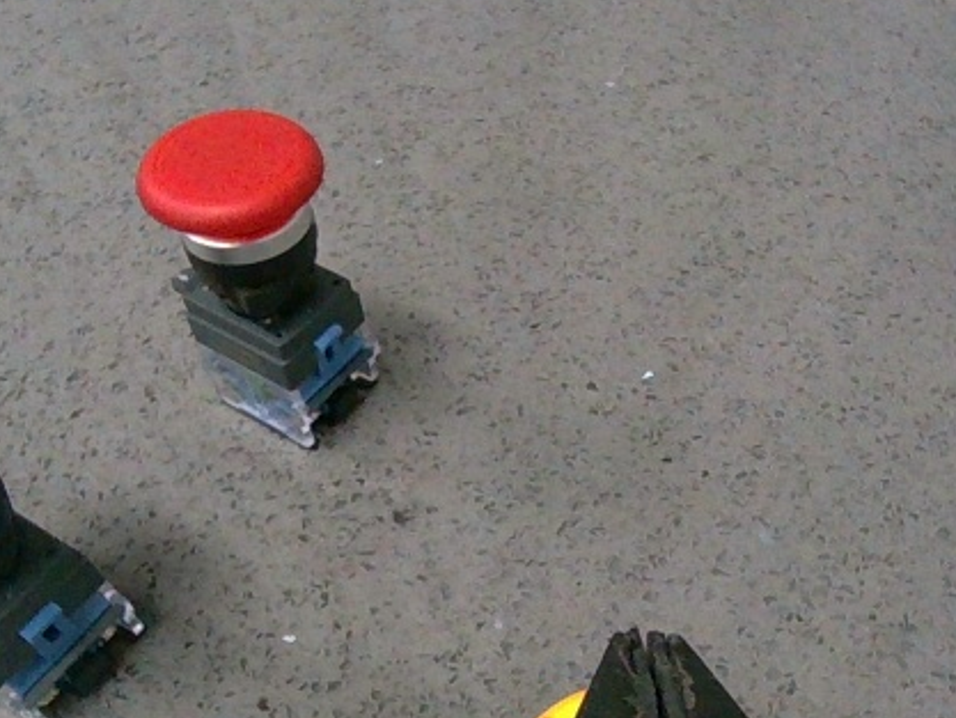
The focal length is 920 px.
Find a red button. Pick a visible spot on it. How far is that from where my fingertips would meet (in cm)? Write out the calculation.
Where the fingertips would meet: at (611, 661), depth ≈ 10.0 cm
Red button: at (230, 175), depth ≈ 19.1 cm
Ahead = object depth - fingertip depth = 19.1 - 10.0 = 9.1 cm
Right of the fingertips ≈ -7.3 cm
Down from the fingertips ≈ -8.1 cm
Straight-line distance = √(ahead² + right² + down²) = √(9.1² + (-7.3)² + (-8.1)²) = 14.2 cm
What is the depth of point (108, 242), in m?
0.292
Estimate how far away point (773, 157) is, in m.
0.326
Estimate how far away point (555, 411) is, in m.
0.254
